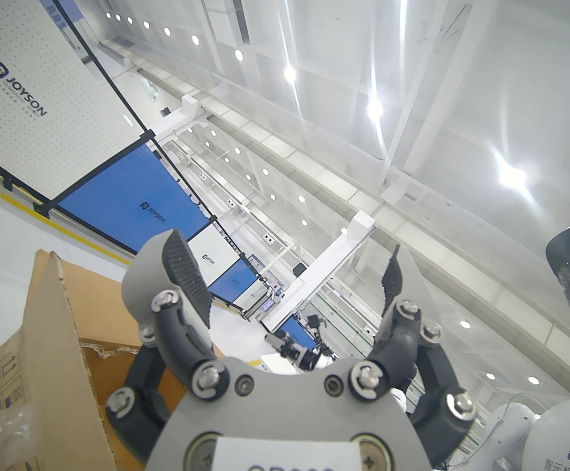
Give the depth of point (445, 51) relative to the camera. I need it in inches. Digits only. 202.3
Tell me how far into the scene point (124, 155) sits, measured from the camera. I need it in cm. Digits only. 188.6
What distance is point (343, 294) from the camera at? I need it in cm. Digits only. 1053.2
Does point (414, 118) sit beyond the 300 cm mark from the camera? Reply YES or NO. YES
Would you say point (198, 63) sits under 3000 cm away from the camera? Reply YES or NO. YES
